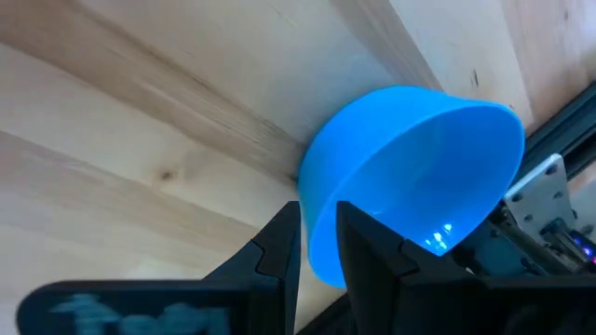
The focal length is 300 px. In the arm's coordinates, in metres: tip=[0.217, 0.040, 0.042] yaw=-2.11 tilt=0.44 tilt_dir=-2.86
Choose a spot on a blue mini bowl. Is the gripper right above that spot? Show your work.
Blue mini bowl: pixel (414, 154)
Spot straight below the gripper: (313, 195)
Error right in the picture ≈ 0.082 m
Error up in the picture ≈ -0.023 m, after correcting for the viewing angle (in raw pixels, the point is above the landing spot)
Picture right, in the arm's axes = (cos(yaw), sin(yaw)) = (cos(-2.11), sin(-2.11)) = (-0.513, -0.858)
Picture up, in the arm's axes = (-sin(yaw), cos(yaw)) = (0.858, -0.513)
Move = error right * picture right + error up * picture up = 0.082 * (-0.513, -0.858) + (-0.023) * (0.858, -0.513) = (-0.062, -0.059) m
Goal = tip + move = (0.217, 0.040) + (-0.062, -0.059) = (0.155, -0.019) m
Length of the move = sqrt((-0.062)^2 + (-0.059)^2) = 0.086 m
Lined up (within 0.02 m)? 0.086 >= 0.02, so no
